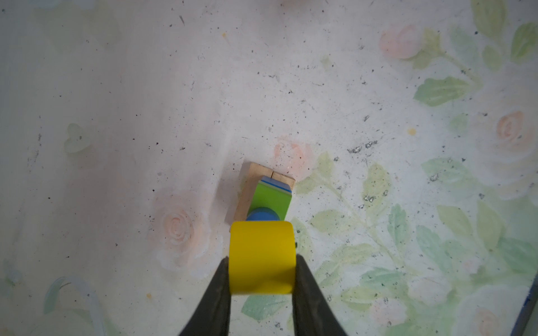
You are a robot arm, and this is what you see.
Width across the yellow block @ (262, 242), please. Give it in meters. 0.029 metres
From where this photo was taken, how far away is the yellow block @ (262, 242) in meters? 0.085 metres
